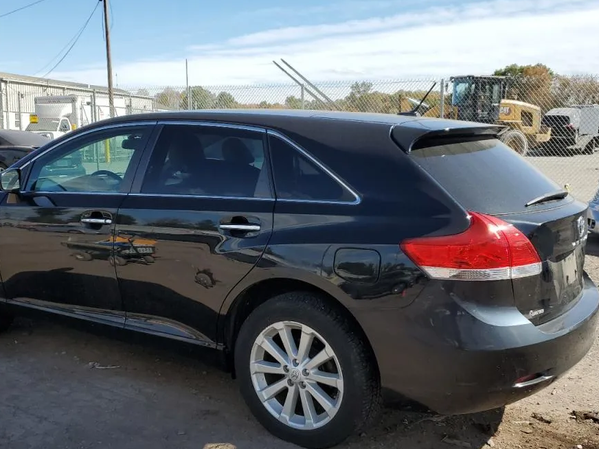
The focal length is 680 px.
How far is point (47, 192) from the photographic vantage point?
14.9ft

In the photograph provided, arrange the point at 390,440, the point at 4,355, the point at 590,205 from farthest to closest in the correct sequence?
the point at 590,205 > the point at 4,355 > the point at 390,440

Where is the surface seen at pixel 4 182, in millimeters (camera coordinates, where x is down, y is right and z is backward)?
(-297, -2100, -4734)

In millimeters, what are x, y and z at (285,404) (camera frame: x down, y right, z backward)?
(936, -73, -3475)

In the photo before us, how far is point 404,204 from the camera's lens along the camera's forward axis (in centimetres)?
317

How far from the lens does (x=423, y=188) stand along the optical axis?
3.18m

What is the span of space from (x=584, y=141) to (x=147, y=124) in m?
20.3

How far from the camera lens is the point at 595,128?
2000 cm

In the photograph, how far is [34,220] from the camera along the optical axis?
4.49 metres

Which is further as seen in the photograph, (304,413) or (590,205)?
(590,205)

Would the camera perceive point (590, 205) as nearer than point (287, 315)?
No

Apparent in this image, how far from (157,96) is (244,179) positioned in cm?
1449

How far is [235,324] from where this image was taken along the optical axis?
368 cm

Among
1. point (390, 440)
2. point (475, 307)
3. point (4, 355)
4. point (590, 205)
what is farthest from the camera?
point (590, 205)

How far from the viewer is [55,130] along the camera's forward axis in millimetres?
24185

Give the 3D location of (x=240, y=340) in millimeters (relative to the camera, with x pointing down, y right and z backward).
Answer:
(619, -313, -3562)

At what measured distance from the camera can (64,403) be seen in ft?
13.1

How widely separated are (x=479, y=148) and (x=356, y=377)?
1403 mm

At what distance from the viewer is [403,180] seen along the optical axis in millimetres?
3229

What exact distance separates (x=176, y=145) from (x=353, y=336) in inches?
64.6

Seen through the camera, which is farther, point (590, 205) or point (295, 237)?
point (590, 205)

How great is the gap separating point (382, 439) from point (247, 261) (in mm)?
1194

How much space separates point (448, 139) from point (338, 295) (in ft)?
3.35
